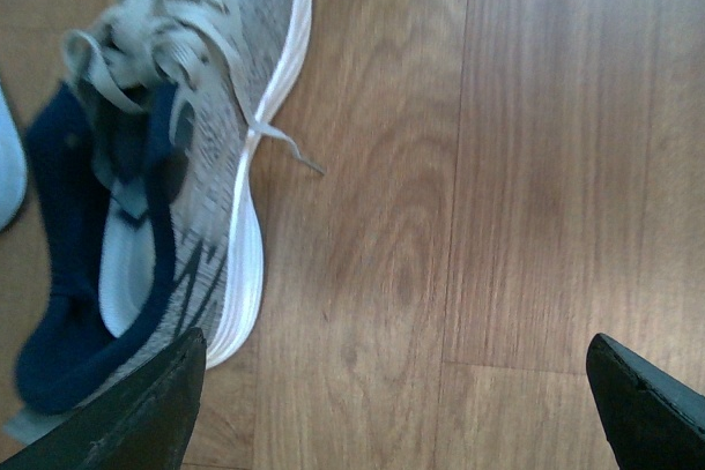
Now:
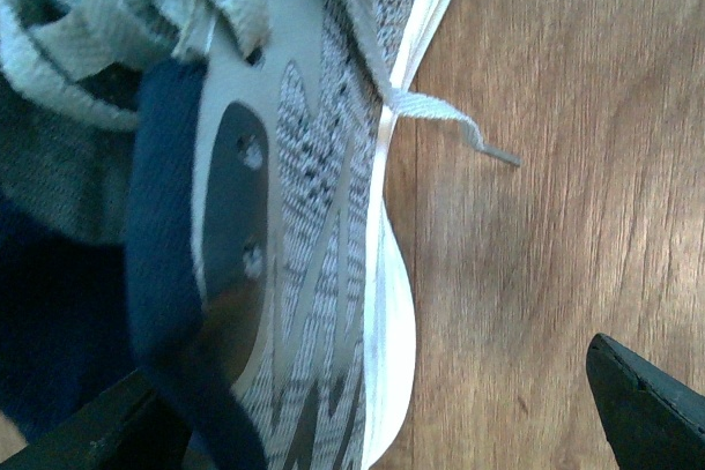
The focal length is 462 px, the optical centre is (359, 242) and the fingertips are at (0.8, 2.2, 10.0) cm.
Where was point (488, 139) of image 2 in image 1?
[309, 159]
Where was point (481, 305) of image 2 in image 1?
[302, 254]
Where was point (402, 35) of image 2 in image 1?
[261, 97]
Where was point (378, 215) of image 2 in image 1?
[242, 180]
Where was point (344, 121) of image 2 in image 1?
[226, 124]
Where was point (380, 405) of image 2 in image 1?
[236, 292]
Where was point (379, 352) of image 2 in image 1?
[238, 256]
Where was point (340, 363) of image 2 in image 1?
[214, 238]
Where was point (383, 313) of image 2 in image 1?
[242, 238]
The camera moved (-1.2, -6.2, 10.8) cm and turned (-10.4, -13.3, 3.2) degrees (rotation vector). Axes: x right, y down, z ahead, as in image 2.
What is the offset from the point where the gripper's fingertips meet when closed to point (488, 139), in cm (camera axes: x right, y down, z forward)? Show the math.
Match in image 1: (309, 159)
Lens distortion: small
Corrected for the turn = (309, 159) rotated by (10.4, 13.3, -3.2) degrees = (410, 68)
Parallax in x = 410 - 488 = -78 px
Pixels from centre = 410 - 359 = 51 px
Depth = (focal length · move right - pixels from centre · move ahead) / parallax = (462 · (-1.2) - 51 · 10.8) / (-78) = (-554.4 - 550.8) / (-78) = -1105.2 / (-78) = 14.2 cm
Right of the camera = (x - centre x) · depth / focal length = (488 - 359) · 14.2 / 462 = 4.0 cm
Down from the camera = (y - centre y) · depth / focal length = (139 - 242) · 14.2 / 462 = -3.2 cm
From the fingertips = (right, down, depth) - fingertips = (4.0, -3.2, 14.2) - (0.8, 2.2, 10.0) = (3.2, -5.4, 4.2) cm
Between the fingers? no
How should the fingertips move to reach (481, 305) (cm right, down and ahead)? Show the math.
Match in image 1: (302, 254)
Lens distortion: small
Corrected for the turn = (302, 254) rotated by (10.4, 13.3, -3.2) degrees = (408, 169)
Parallax in y = 169 - 305 = -136 px
Pixels from centre = 169 - 242 = -73 px
Depth = (focal length · move down - pixels from centre · move ahead) / parallax = (462 · (-6.2) - (-73) · 10.8) / (-136) = (-2864.4 - (-788.4)) / (-136) = -2076 / (-136) = 15.3 cm
Right of the camera = (x - centre x) · depth / focal length = (481 - 359) · 15.3 / 462 = 4.0 cm
Down from the camera = (y - centre y) · depth / focal length = (305 - 242) · 15.3 / 462 = 2.1 cm
From the fingertips = (right, down, depth) - fingertips = (4.0, 2.1, 15.3) - (0.8, 2.2, 10.0) = (3.2, -0.1, 5.3) cm
Between the fingers? no
